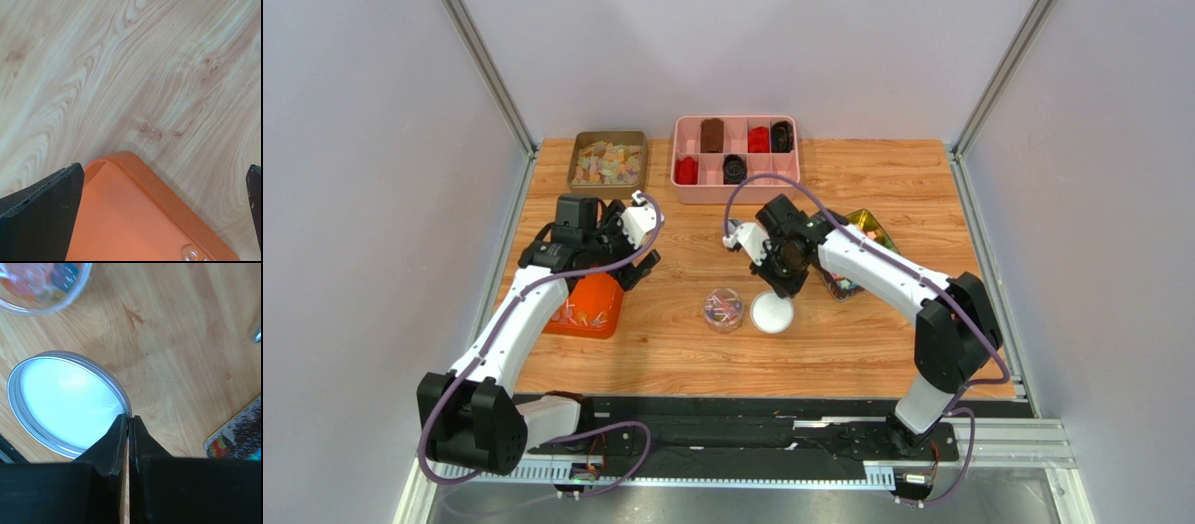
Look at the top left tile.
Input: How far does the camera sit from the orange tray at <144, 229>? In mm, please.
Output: 311 millimetres.
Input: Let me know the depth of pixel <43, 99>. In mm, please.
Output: 348 millimetres.
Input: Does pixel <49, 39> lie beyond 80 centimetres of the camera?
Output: No.
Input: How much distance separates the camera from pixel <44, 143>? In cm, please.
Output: 35.1 centimetres.
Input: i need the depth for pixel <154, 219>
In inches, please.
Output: 12.1 inches.
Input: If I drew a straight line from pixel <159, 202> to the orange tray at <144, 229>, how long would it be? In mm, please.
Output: 58 millimetres.
